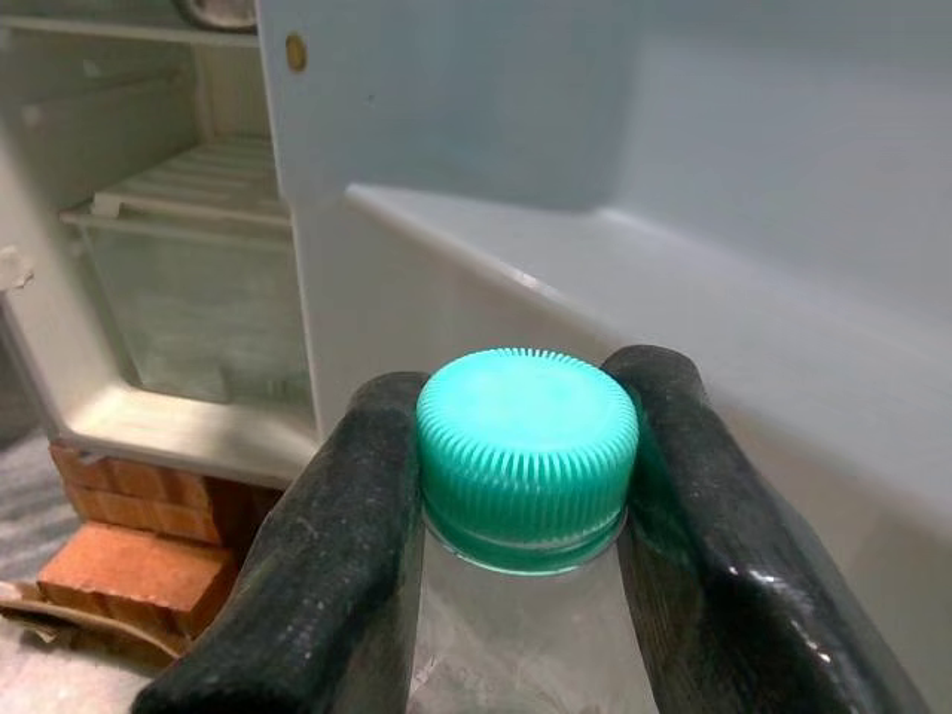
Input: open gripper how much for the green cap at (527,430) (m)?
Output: Roughly 0.026 meters.
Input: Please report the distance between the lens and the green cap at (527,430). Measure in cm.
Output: Depth: 7.3 centimeters.
